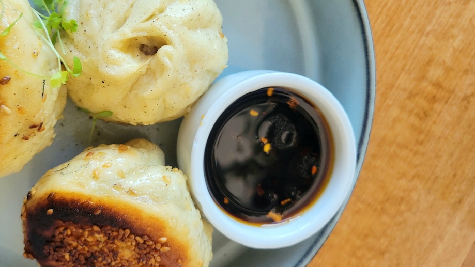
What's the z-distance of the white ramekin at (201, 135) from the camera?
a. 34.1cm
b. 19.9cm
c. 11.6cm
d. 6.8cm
b
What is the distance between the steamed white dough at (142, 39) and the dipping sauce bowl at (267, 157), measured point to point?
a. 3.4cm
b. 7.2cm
b
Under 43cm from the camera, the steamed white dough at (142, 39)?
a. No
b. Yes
b
